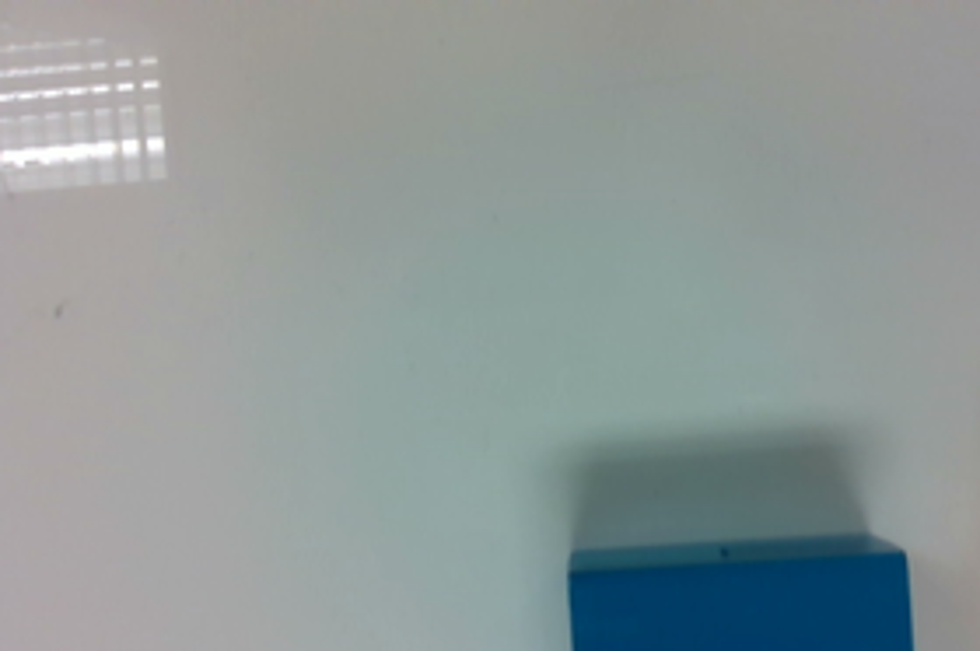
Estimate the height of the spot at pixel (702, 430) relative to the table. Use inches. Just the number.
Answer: 0.0
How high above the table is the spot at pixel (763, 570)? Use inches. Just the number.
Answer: 1.2
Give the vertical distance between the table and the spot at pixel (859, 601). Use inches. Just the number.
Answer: 1.2
